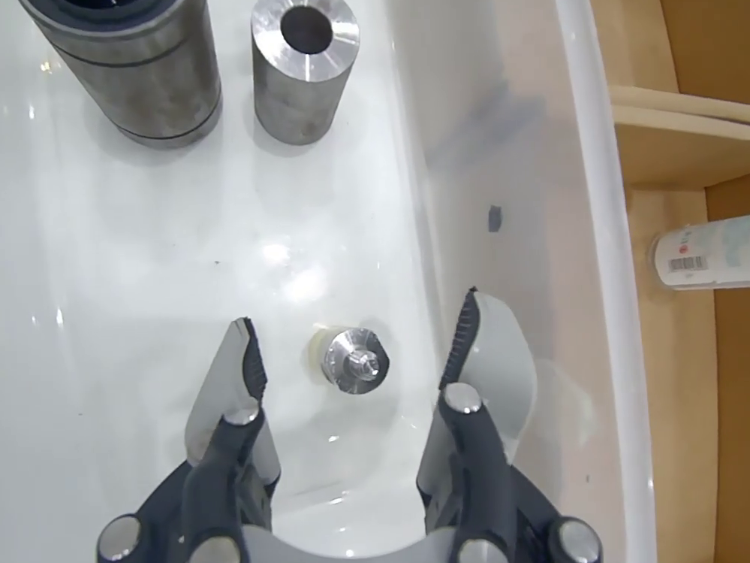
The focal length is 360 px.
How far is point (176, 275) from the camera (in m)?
0.163
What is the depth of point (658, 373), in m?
0.231
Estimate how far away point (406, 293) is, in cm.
19.0
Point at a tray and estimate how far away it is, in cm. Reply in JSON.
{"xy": [588, 123], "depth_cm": 9.6}
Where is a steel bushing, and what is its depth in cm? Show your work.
Position in the image: (304, 48)
Endpoints: (253, 62), (353, 62)
Apparent span = 353 - 253 = 100 px
Physical span ≈ 3.6 cm
Depth = focal length * physical span / apparent span = 360 * 3.6 / 100 = 13.0 cm
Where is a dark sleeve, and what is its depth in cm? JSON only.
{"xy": [115, 34], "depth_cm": 9.2}
